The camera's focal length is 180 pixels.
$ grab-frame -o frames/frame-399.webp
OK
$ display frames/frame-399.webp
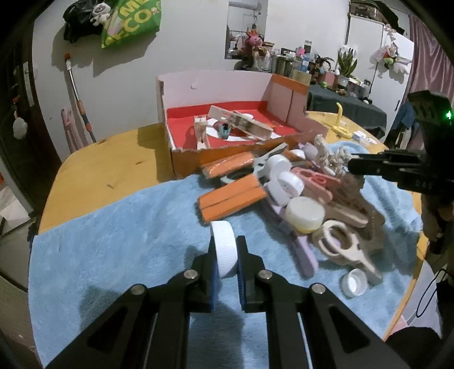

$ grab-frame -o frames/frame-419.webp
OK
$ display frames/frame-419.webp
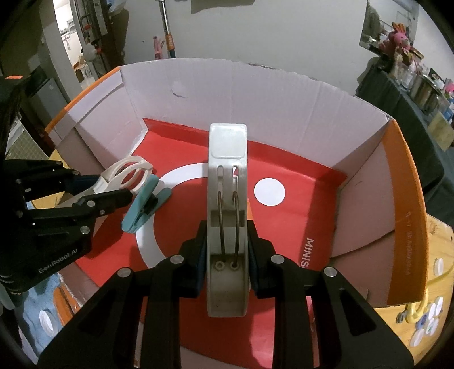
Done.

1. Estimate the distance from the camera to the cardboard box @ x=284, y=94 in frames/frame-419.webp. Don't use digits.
twelve centimetres
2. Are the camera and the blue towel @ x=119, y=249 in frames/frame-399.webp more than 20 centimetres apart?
nope
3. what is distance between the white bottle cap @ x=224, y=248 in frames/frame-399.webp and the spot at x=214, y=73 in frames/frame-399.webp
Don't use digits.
thirty-seven centimetres
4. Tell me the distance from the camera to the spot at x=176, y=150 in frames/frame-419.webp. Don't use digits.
twenty-one centimetres
